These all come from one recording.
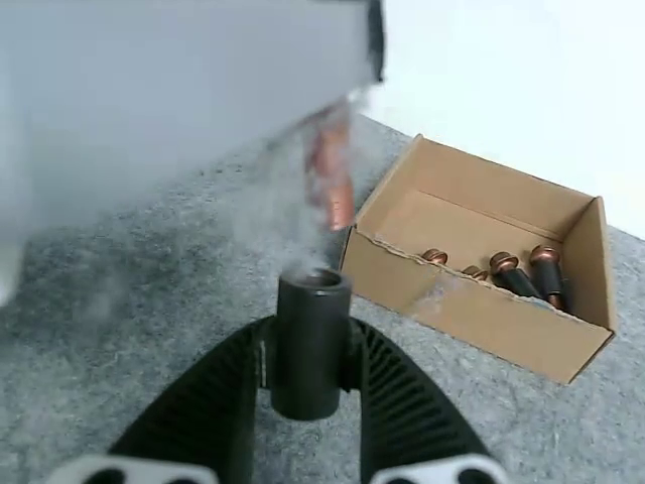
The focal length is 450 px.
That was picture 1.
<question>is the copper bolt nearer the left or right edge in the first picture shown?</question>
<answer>Right</answer>
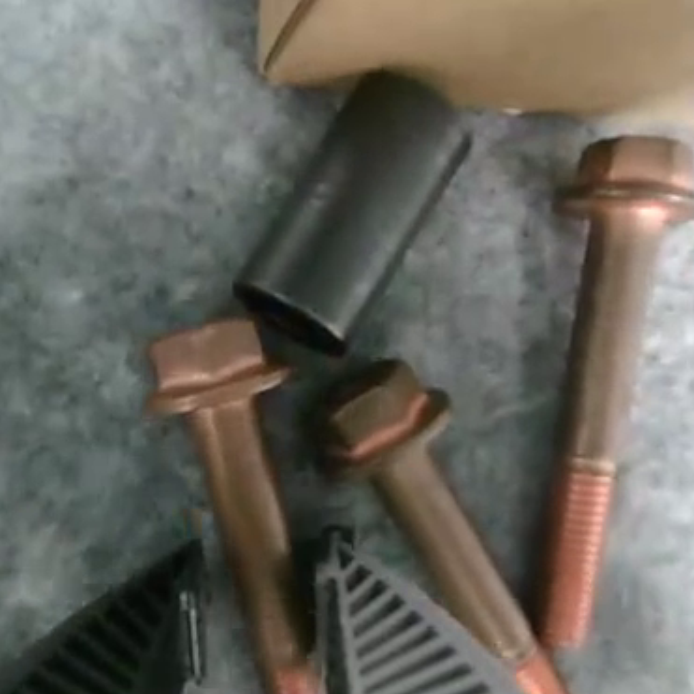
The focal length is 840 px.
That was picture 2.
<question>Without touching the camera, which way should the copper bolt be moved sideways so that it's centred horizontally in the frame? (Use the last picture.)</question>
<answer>Right</answer>
